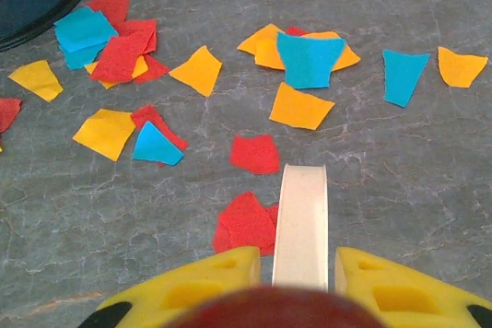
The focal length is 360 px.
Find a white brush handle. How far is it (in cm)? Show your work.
Location: (302, 219)
Edge pixels: (276, 225), (327, 228)
Apparent size = √((327 − 276)² + (228 − 225)²) = 51 px
Physical size ≈ 2.2 cm
Distance = focal length × physical size ÷ apparent size = 360 × 2.2 ÷ 51 = 15.5 cm
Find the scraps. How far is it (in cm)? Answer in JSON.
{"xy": [249, 219], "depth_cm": 29.3}
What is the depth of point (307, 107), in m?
0.34
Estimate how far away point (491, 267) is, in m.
0.27
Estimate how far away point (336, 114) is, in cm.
34.1
